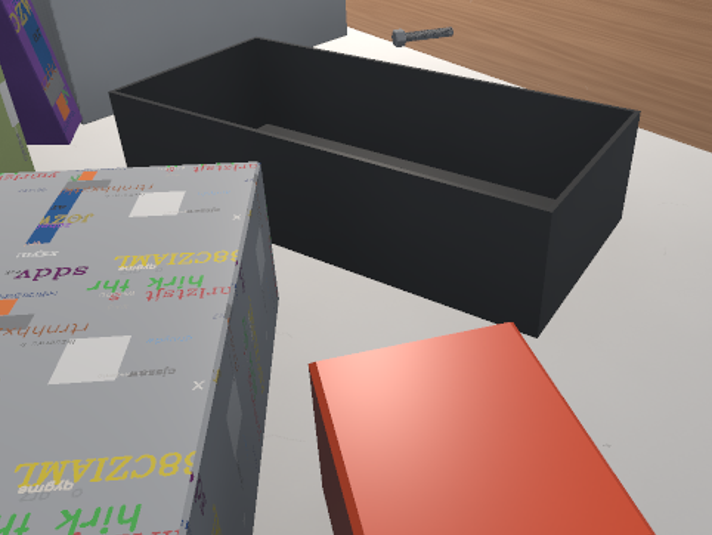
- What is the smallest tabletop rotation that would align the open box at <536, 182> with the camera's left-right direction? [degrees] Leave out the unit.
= 35
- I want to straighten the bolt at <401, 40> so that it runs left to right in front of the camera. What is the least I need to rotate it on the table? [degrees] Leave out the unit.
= 19
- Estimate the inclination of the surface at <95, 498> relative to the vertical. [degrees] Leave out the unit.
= 90
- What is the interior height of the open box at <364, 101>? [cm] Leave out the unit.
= 4.0
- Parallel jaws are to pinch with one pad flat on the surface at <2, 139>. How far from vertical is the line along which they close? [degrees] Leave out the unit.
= 90
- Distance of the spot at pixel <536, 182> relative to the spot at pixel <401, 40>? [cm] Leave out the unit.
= 19.7
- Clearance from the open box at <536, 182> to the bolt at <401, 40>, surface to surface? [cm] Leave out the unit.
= 13.1
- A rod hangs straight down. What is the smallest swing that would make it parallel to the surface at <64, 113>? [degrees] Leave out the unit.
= 1
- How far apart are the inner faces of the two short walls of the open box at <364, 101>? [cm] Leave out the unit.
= 16.6
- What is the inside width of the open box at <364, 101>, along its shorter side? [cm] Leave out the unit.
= 7.5
